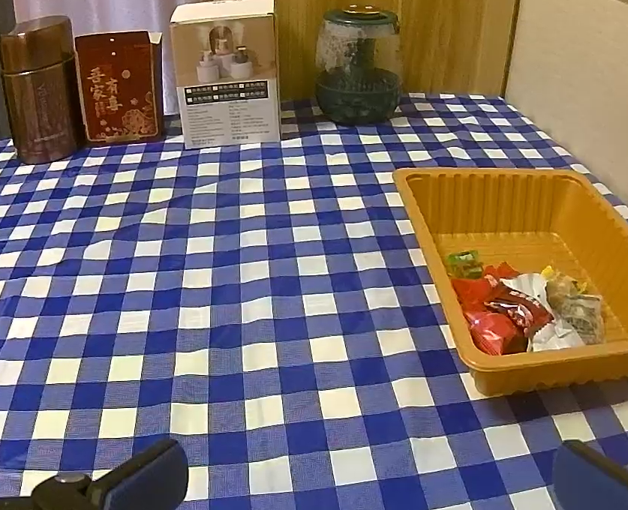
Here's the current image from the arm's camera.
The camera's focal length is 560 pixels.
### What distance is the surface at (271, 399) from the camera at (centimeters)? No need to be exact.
about 40cm

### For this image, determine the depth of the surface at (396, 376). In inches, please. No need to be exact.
about 16in

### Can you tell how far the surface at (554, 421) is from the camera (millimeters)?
about 369mm

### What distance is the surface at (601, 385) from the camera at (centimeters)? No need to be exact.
about 39cm

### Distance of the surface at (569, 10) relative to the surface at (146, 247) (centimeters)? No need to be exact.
about 65cm

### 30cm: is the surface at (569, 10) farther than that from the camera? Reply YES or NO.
YES

